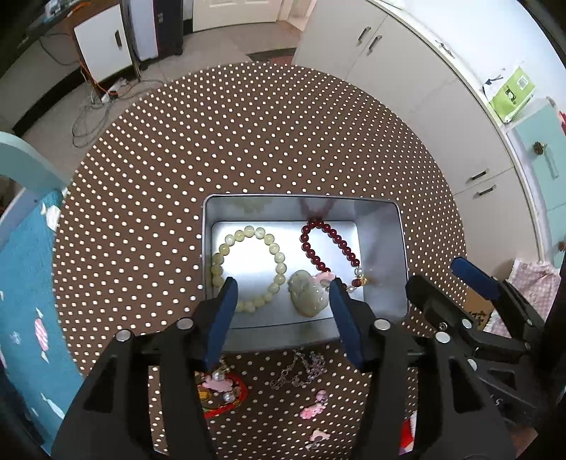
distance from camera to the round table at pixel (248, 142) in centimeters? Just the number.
21
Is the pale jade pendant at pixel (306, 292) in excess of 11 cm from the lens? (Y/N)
Y
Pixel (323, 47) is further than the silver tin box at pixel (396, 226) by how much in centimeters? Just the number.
67
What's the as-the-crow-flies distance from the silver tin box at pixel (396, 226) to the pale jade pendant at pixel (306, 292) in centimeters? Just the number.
10
